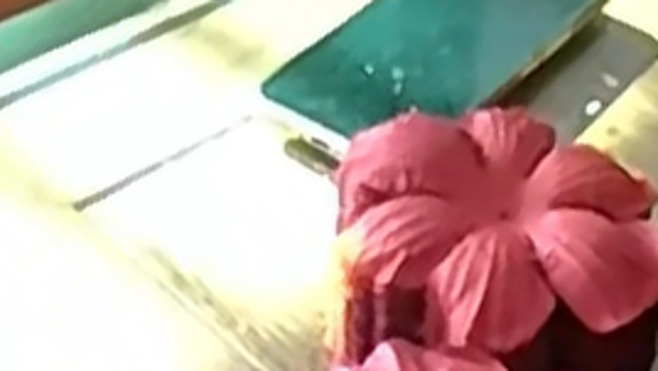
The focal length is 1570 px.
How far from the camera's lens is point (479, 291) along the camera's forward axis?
456 millimetres

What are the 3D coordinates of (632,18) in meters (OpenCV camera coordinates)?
(0.130, -0.072, 0.669)

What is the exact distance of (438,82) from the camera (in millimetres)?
605

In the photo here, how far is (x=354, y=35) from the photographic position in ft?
2.012

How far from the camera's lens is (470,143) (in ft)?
1.634

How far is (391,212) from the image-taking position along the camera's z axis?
1.575 ft

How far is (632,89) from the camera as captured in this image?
2.049 feet

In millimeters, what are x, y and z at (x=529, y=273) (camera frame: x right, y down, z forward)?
(60, 26, 464)

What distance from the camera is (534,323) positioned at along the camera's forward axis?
1.504 ft

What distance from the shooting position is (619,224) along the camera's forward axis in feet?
1.578

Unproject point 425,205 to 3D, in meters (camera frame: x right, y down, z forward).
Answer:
(0.030, 0.006, 0.487)

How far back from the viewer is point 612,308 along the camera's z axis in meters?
0.463

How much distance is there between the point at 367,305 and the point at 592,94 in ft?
0.595
